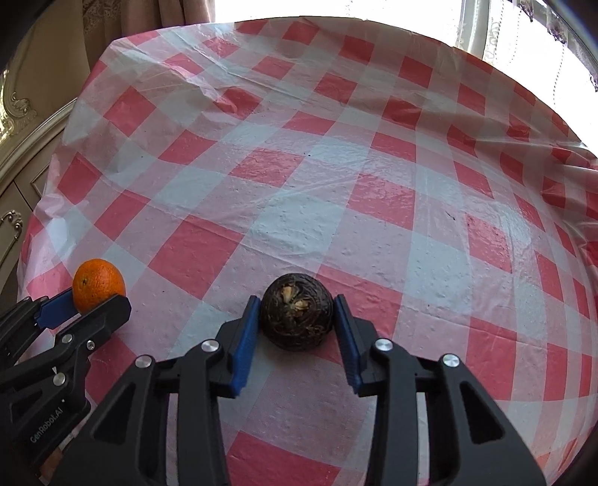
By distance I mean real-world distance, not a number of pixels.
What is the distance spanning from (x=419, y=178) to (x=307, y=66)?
0.277 m

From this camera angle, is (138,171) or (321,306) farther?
(138,171)

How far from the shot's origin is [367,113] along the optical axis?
29.7 centimetres

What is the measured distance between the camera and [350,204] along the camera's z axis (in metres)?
0.180

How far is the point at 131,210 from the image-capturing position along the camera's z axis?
0.588 ft

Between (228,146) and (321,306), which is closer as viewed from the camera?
(321,306)

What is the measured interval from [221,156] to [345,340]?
0.217 metres

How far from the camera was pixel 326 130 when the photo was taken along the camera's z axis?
26.1cm

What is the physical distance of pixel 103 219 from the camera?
6.85 inches

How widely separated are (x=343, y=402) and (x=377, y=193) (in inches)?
6.40

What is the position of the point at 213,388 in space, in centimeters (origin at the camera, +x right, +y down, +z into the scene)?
(-2.8, 4.8, 6.3)

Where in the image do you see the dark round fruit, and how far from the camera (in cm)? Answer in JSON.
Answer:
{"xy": [296, 311], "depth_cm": 10.4}

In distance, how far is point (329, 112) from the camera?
29.1cm

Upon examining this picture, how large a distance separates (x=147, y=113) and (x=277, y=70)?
0.717ft

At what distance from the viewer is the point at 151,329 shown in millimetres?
117

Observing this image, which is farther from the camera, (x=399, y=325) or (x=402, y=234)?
(x=402, y=234)

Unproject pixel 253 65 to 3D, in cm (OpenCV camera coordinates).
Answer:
(-7.4, -30.2, 29.4)

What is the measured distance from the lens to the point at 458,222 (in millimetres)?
173
